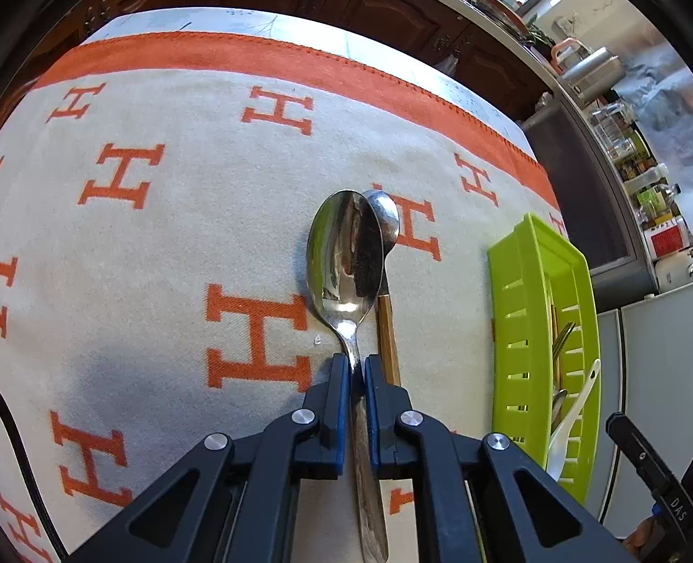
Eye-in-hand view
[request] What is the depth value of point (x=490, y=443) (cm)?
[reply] Approx. 6.1 centimeters
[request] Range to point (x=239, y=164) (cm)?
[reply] Approx. 13.6 centimeters
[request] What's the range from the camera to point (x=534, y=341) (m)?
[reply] Approx. 0.138 meters
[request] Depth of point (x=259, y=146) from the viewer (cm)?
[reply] Approx. 14.4 centimeters
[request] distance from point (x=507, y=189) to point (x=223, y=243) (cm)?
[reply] Approx. 26.4 centimeters
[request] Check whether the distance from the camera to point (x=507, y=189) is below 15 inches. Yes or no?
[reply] Yes
